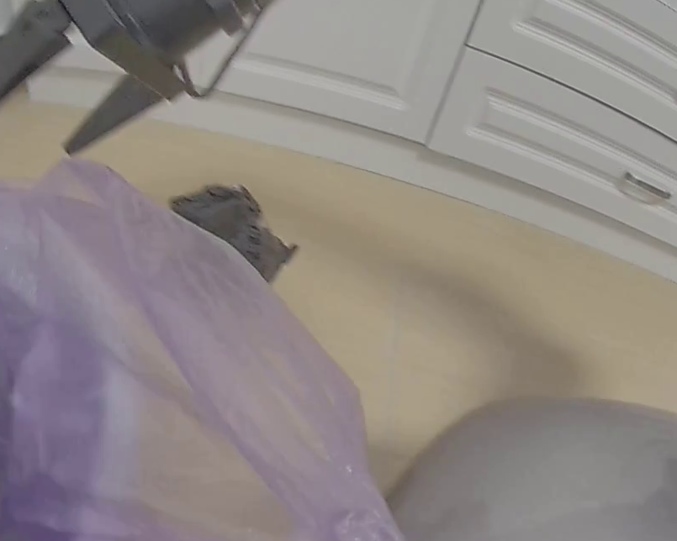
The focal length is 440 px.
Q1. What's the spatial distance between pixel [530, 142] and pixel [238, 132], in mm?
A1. 504

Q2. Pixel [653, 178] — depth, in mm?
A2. 646

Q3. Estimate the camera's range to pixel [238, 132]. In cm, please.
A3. 78.2

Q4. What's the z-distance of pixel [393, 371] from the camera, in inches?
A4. 18.4

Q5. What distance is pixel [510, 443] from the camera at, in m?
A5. 0.165

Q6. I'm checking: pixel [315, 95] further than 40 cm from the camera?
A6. yes

